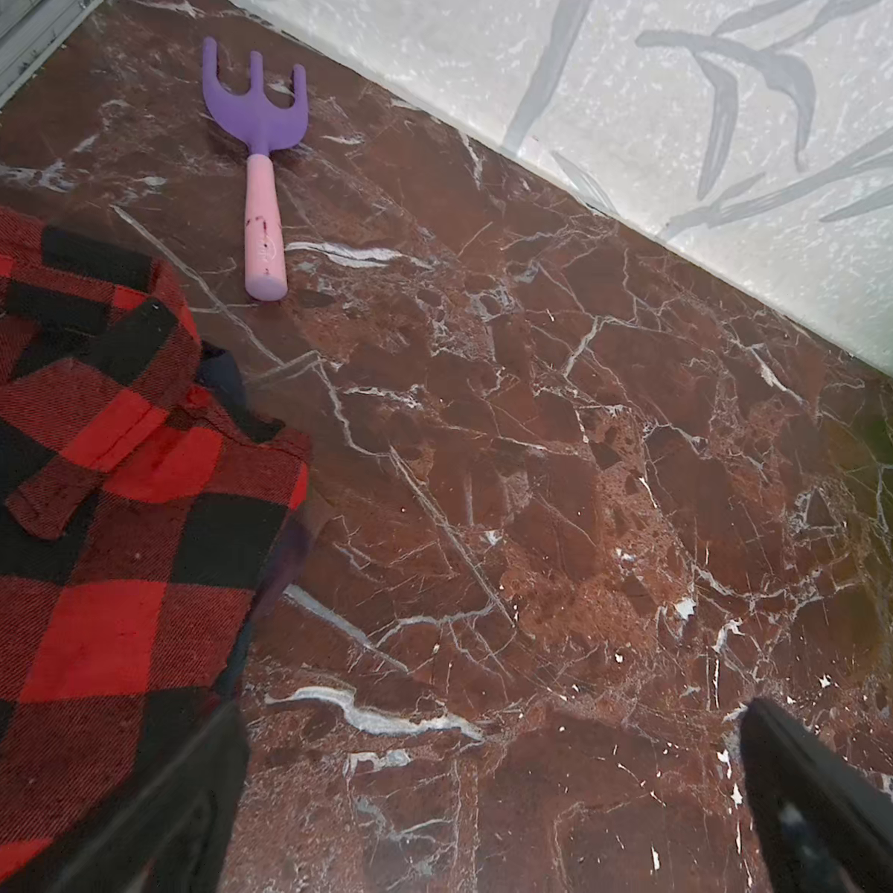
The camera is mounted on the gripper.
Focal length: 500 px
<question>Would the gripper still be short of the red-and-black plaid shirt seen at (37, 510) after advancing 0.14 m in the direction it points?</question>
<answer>No</answer>
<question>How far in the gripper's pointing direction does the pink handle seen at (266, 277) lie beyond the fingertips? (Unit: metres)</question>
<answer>Approximately 0.275 m</answer>
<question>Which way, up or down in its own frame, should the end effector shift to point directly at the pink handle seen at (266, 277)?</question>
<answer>Up</answer>
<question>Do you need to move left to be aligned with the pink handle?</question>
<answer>Yes</answer>
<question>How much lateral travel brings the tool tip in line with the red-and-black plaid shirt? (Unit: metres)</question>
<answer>Left 0.171 m</answer>
